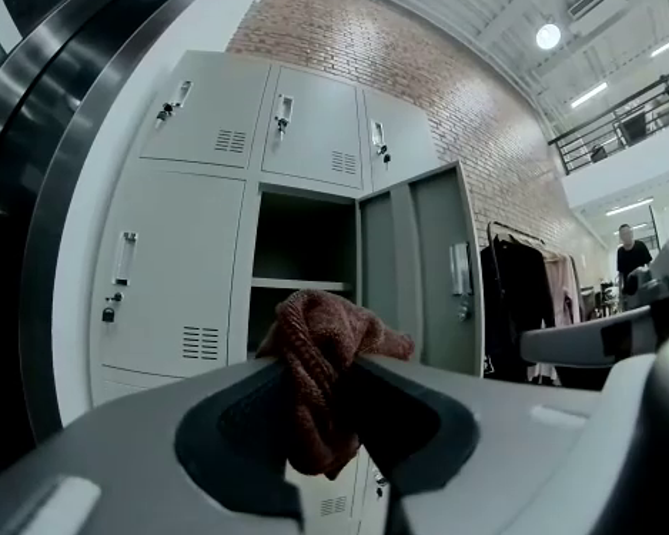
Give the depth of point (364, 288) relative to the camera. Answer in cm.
Approximately 50.0 cm.
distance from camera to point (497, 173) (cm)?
Approximately 164.4 cm.
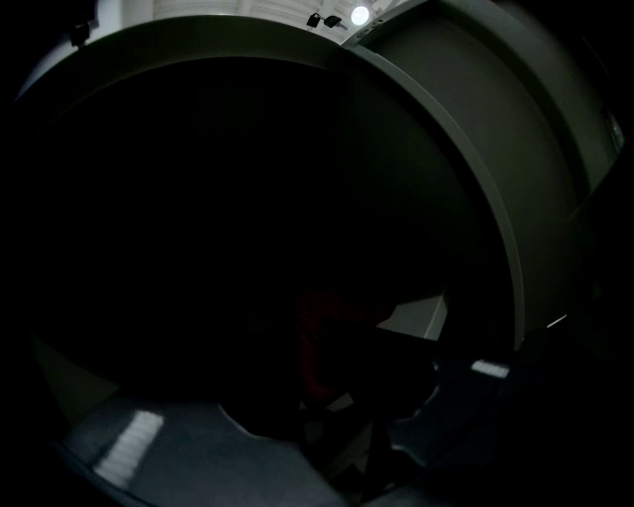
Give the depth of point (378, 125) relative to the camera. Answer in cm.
Approximately 8.2 cm.
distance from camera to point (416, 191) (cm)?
Approximately 9.3 cm.
